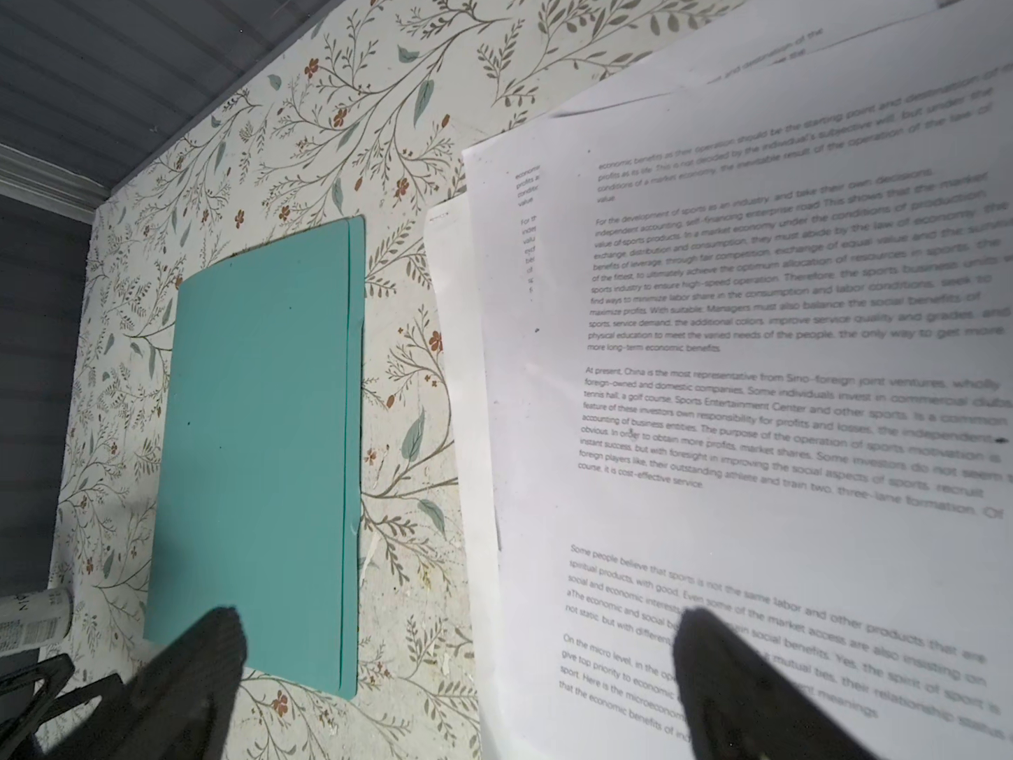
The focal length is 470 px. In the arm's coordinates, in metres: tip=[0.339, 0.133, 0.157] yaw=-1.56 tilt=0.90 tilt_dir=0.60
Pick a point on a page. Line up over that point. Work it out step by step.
Page: at (831, 441)
Where the gripper would land: (641, 551)
Offset right in the image ≈ 0.074 m
Offset up in the image ≈ 0.041 m
Image right, in the arm's axes = (cos(yaw), sin(yaw)) = (cos(-1.56), sin(-1.56)) = (0.011, -1.000)
Image up, in the arm's axes = (-sin(yaw), cos(yaw)) = (1.000, 0.011)
Move = offset right × image right + offset up × image up = 0.074 × (0.011, -1.000) + 0.041 × (1.000, 0.011) = (0.042, -0.074) m
New position = tip + move = (0.339, 0.133) + (0.042, -0.074) = (0.381, 0.059) m
Length of the move = √(0.042² + (-0.074)²) = 0.085 m
Lined up to begin with (within 0.02 m)? 0.085 ≥ 0.02, so no
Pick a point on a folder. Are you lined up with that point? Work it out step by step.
Folder: at (258, 482)
Where the gripper would land: (641, 551)
Offset right in the image ≈ -0.294 m
Offset up in the image ≈ 0.031 m
Image right, in the arm's axes = (cos(yaw), sin(yaw)) = (cos(-1.56), sin(-1.56)) = (0.011, -1.000)
Image up, in the arm's axes = (-sin(yaw), cos(yaw)) = (1.000, 0.011)
Move = offset right × image right + offset up × image up = -0.294 × (0.011, -1.000) + 0.031 × (1.000, 0.011) = (0.028, 0.294) m
New position = tip + move = (0.339, 0.133) + (0.028, 0.294) = (0.367, 0.427) m
Length of the move = √(0.028² + 0.294²) = 0.295 m
Lined up (within 0.02 m)? 0.295 ≥ 0.02, so no
